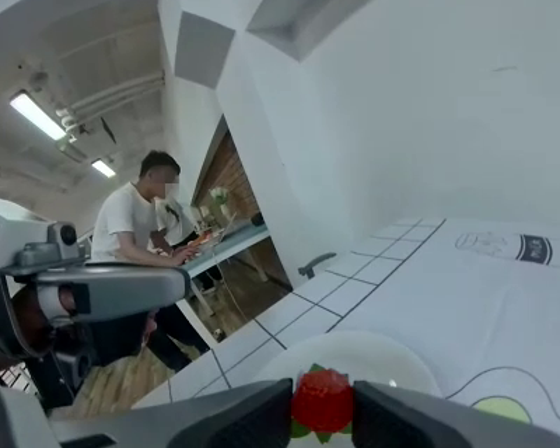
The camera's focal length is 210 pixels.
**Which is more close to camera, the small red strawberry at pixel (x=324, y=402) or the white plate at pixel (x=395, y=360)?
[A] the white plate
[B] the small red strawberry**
[B]

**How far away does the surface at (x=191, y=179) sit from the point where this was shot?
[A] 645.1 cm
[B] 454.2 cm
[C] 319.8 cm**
[C]

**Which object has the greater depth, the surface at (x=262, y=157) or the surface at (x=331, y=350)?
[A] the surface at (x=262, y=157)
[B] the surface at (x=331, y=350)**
[A]

